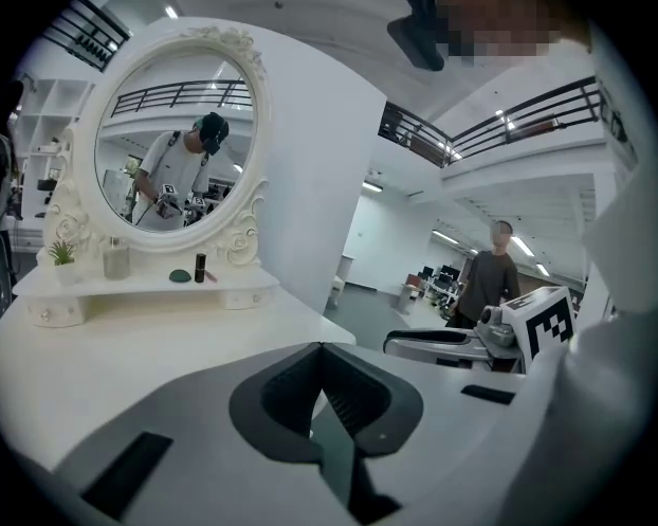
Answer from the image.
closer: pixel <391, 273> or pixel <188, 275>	pixel <188, 275>
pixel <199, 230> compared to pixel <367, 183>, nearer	pixel <199, 230>
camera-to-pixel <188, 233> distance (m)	0.349
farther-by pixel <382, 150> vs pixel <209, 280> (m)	1.841
